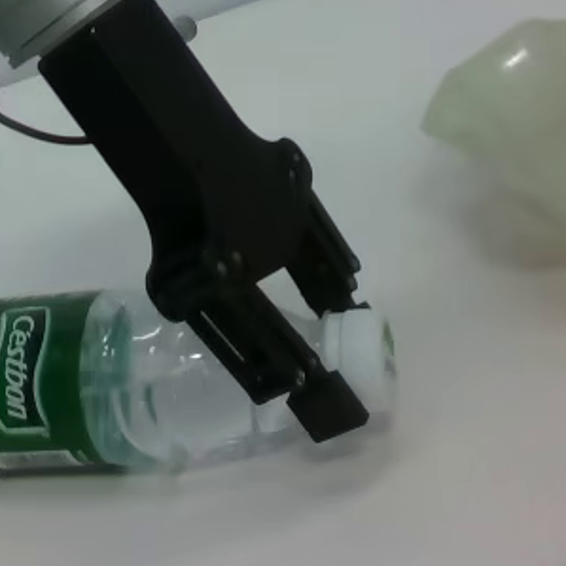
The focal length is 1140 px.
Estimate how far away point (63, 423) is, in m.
0.374
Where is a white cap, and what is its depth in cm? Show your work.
Position in the image: (356, 347)
Opposite edges: (358, 309), (358, 396)
Span in pixels = 396 - 309 = 87 px
Real span ≈ 2.9 cm
Depth = focal length × real span / span in pixels = 1140 × 2.9 / 87 = 38.0 cm
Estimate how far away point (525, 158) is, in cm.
50.9
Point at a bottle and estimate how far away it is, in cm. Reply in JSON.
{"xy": [74, 379], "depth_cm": 37.2}
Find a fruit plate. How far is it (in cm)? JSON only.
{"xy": [538, 108], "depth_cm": 53.2}
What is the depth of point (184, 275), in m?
0.335
